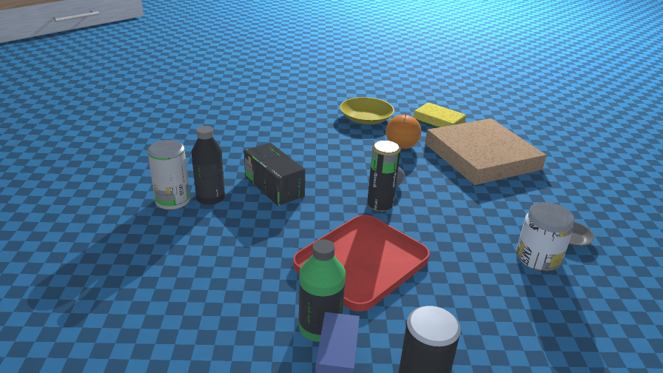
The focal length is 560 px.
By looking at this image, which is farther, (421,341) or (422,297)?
(422,297)

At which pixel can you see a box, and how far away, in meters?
(485, 151), 1.242 meters

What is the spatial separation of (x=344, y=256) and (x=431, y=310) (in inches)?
11.36

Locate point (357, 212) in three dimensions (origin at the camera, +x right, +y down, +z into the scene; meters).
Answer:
(0.050, 0.050, 1.090)

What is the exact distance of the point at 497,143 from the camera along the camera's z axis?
1.278 meters

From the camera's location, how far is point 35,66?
165.3cm

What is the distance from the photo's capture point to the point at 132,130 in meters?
1.336

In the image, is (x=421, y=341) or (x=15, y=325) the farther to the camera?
(x=15, y=325)

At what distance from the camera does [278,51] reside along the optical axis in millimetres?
1857

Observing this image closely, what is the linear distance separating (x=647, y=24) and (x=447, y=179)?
1.699 meters

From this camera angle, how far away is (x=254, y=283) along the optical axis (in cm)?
90.8

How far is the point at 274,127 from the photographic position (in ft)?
4.535

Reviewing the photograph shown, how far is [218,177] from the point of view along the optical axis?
1069 mm

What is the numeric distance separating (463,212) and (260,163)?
417 mm

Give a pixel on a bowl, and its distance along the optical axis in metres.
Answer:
(367,110), 1.480 metres

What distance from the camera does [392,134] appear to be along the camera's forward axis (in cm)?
128.0

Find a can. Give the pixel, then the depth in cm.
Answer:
(169, 174), 102.2 cm

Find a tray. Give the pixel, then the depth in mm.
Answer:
[371, 259], 966 mm

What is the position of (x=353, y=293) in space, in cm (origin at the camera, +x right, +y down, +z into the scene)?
(3.5, 17.2, 89.3)

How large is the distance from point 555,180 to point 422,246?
0.427m
